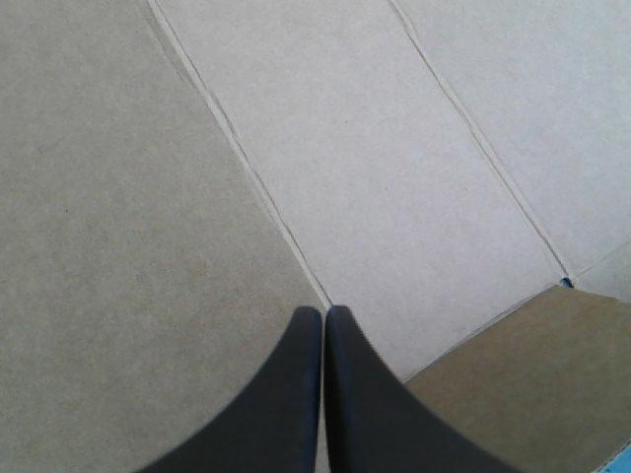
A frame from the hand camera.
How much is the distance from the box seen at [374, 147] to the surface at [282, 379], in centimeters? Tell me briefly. Roughly 16.1 centimeters in a straight line.
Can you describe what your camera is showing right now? I see creased, cardboard-like panels in pale grey and brown filling most of the view, with my dark gripper fingers at the bottom and a bit of blue in the lower right corner.
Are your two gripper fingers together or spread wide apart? They are together, with almost no gap between them.
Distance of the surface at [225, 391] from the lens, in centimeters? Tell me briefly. Maybe 21.9 centimeters.
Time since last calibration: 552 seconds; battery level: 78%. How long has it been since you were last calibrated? It has been 552 seconds since my last calibration.
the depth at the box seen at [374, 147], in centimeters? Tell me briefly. Looks like 23.0 centimeters.
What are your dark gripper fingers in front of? Creased cardboard-like panels
